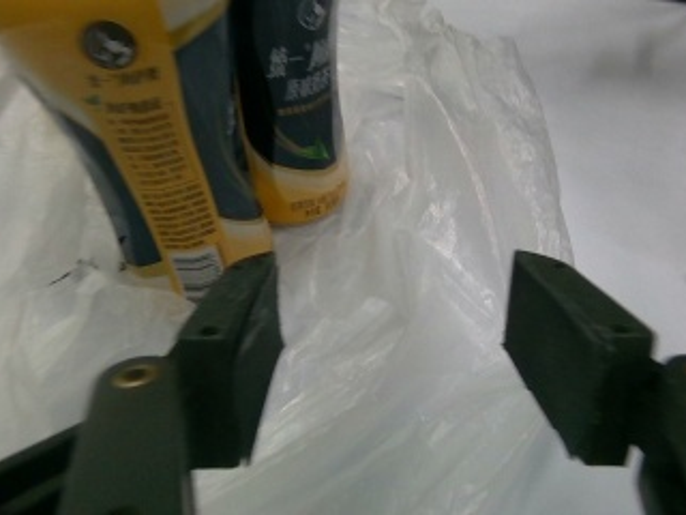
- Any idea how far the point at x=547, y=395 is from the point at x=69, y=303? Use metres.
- It comes to 0.185 m.
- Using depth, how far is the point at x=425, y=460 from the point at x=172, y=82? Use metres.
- Just about 0.138 m.
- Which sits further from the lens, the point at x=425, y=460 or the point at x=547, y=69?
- Probably the point at x=547, y=69.
